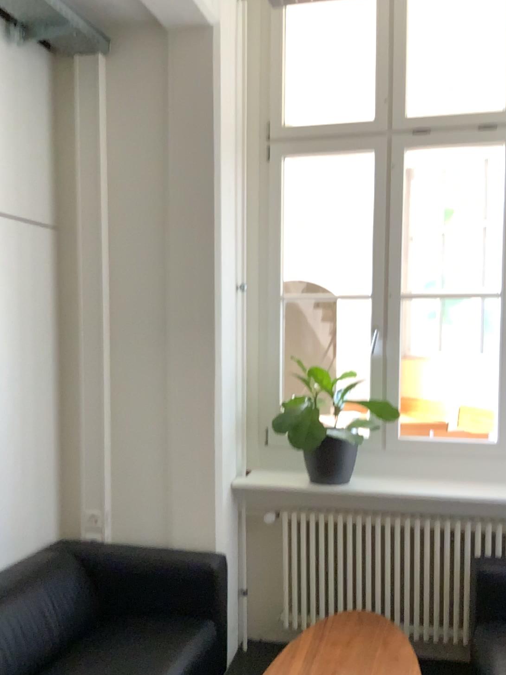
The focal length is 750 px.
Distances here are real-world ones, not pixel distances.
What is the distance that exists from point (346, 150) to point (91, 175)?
1290 mm

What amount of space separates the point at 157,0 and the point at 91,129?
0.64 metres

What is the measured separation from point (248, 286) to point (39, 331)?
1.11 meters

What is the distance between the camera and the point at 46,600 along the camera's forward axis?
9.04ft

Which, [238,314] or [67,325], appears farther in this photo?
[238,314]

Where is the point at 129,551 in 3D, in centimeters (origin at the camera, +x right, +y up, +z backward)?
(-55, -96, -331)

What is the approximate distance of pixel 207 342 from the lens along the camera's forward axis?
3.45m

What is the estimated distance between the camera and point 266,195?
3972mm

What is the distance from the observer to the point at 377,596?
143 inches

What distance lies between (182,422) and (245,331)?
0.71 m

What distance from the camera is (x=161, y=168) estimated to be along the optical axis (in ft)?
11.6

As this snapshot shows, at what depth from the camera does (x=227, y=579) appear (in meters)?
3.90

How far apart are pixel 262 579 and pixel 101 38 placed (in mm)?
2729

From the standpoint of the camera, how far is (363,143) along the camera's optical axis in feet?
12.5

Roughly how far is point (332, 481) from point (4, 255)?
73.1 inches

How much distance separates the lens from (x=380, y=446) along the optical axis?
3755mm

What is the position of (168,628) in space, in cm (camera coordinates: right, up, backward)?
(-35, -119, -301)

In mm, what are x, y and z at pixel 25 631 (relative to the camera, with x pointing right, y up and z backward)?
(-817, -1056, -2628)

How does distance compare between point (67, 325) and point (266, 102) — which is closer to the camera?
point (67, 325)

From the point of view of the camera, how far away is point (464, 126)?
145 inches
